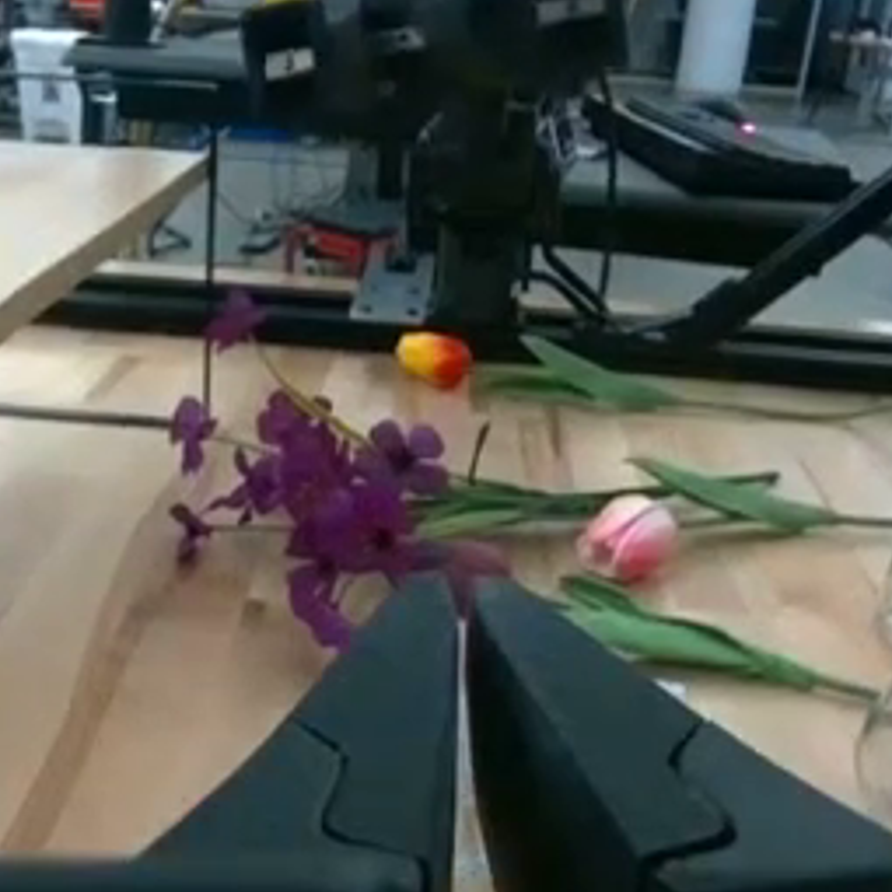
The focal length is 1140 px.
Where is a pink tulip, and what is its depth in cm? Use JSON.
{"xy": [624, 543], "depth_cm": 47.6}
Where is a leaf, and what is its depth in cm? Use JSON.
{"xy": [603, 383], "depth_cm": 68.3}
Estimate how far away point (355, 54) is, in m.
0.546
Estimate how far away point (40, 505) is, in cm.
52.3
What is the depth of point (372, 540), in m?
0.430
